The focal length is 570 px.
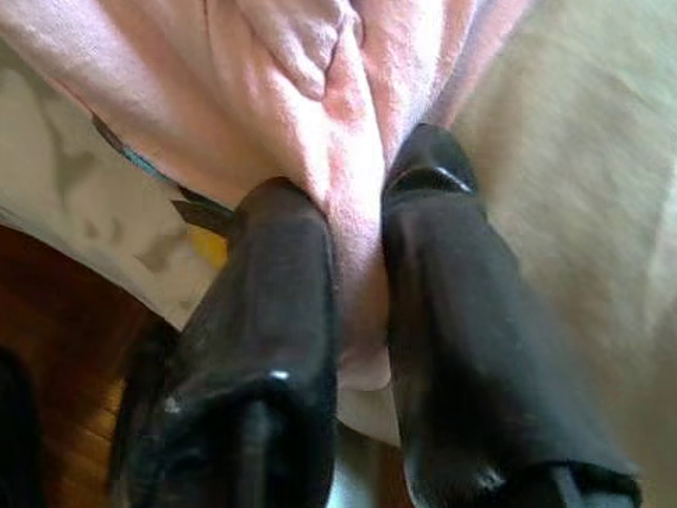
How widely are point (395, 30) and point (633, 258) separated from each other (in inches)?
2.04

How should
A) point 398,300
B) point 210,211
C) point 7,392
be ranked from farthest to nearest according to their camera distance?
point 7,392
point 210,211
point 398,300

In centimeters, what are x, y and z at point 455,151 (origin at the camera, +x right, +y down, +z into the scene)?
(1.9, -1.7, 9.1)

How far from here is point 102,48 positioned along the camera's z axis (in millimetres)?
91

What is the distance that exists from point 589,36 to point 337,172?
0.165 feet

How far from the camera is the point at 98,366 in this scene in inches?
21.29

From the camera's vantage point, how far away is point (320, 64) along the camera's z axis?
81mm

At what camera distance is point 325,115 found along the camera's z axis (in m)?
0.08

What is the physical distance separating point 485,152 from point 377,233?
2.4 cm

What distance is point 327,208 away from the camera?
7.7 cm

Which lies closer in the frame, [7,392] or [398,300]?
[398,300]

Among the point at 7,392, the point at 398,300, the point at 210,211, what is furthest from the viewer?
the point at 7,392

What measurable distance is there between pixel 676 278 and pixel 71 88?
106 mm

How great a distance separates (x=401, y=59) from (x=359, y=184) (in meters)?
0.02

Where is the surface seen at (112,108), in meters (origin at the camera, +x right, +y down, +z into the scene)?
(-0.039, -0.025, 0.097)

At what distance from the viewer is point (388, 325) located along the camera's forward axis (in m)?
0.08

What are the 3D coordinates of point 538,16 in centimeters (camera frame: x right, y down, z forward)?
(3.4, -4.0, 9.4)

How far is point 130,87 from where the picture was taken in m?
0.09

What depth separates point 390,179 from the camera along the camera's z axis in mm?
85

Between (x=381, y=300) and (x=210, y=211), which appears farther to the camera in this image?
(x=210, y=211)

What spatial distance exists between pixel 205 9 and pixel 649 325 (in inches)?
3.33

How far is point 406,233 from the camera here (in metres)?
0.07
